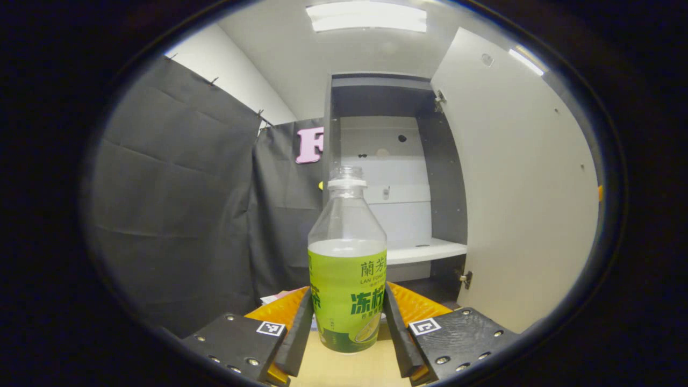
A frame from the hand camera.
Input: How far is the bottle at pixel 347,269 from me, looking through this camera (inches)?
Output: Around 3.8in.
Input: How far is the spot at 475,257 from me, looking through this camera (inches)?
Output: Around 12.4in.
Input: How far is the spot at 332,324 from me, looking through this camera (inches)?
Output: Around 3.7in.
Input: How far is the spot at 421,227 from me, looking through this camera (inches)?
Output: Around 25.7in.
